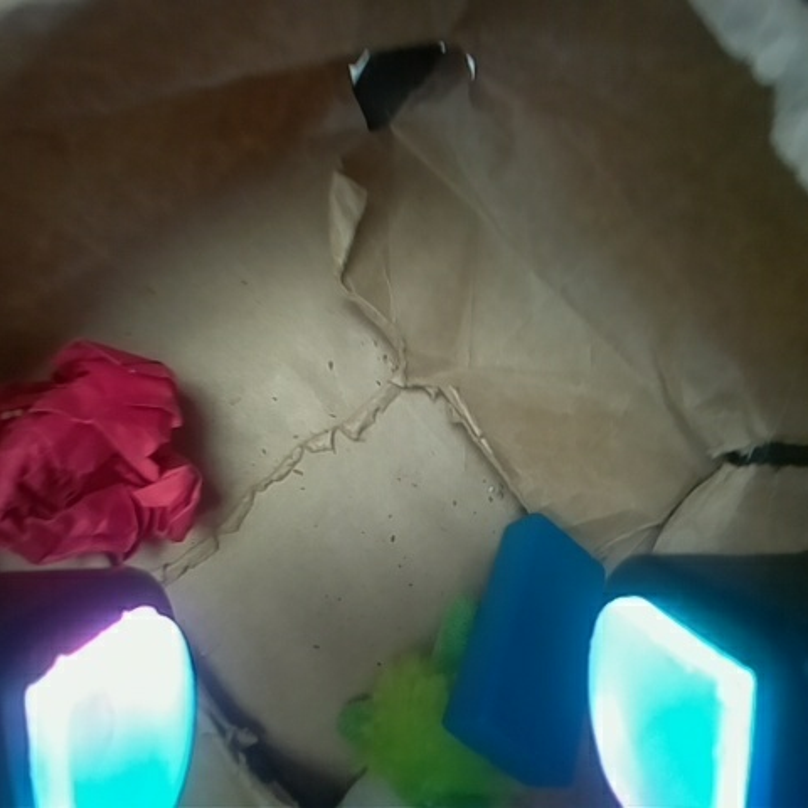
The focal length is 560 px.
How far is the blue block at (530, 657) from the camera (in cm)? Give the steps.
True size ≈ 6.7 cm
Opposite edges: (502, 772), (563, 530)
Size in the image = √((563 - 502)² + (772 - 530)²) = 250 px
Distance from the camera = focal length · true size / size in the image = 560 · 6.7 / 250 = 15.0 cm
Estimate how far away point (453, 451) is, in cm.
18.1
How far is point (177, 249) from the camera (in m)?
0.185
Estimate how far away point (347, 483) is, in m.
0.177
